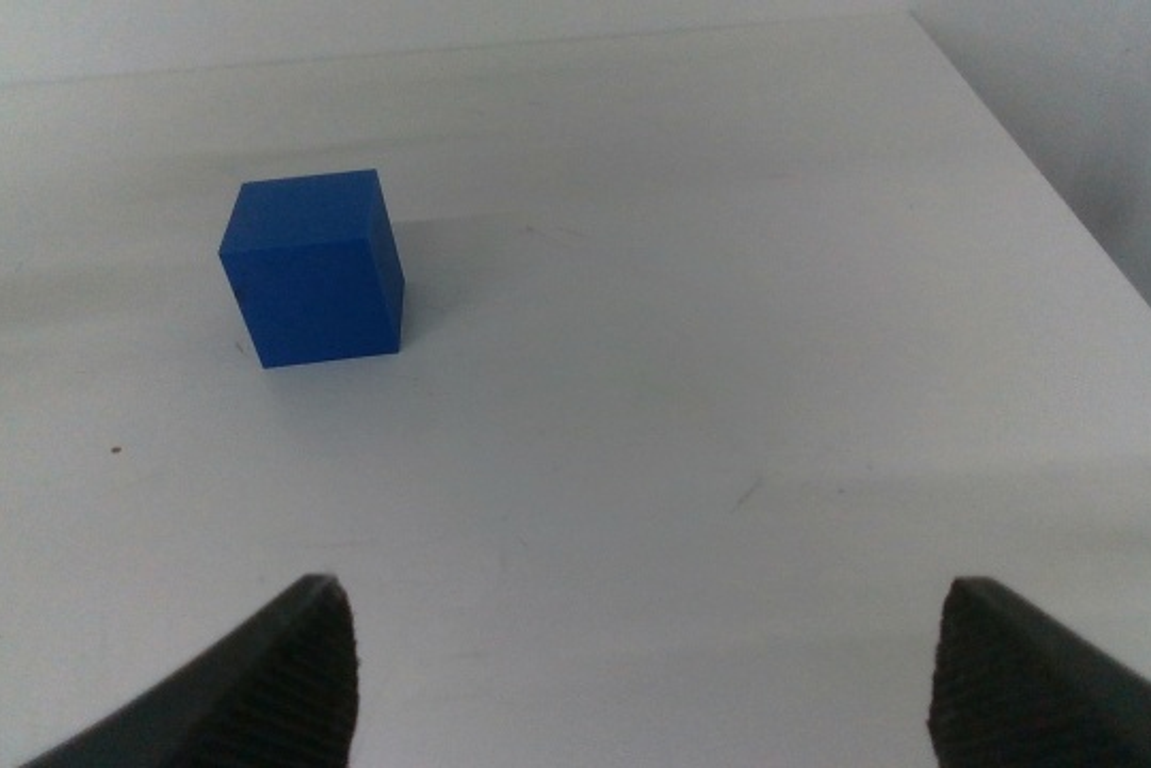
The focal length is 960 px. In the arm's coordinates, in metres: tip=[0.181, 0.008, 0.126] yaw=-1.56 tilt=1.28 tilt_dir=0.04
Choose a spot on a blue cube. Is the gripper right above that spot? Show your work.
Blue cube: at (314, 269)
Going straight down, the gripper lands: below the picture
Offset right in the picture ≈ -0.114 m
Offset up in the picture ≈ 0.221 m
Picture right, in the arm's axes = (cos(yaw), sin(yaw)) = (cos(-1.56), sin(-1.56)) = (0.011, -1.000)
Picture up, in the arm's axes = (-sin(yaw), cos(yaw)) = (1.000, 0.011)
Move = offset right × picture right + offset up × picture up = -0.114 × (0.011, -1.000) + 0.221 × (1.000, 0.011) = (0.220, 0.116) m
Target = tip + move = (0.181, 0.008) + (0.220, 0.116) = (0.401, 0.124) m
Distance to move = √(0.220² + 0.116²) = 0.249 m
Lined up (within 0.02 m)? 0.249 ≥ 0.02, so no
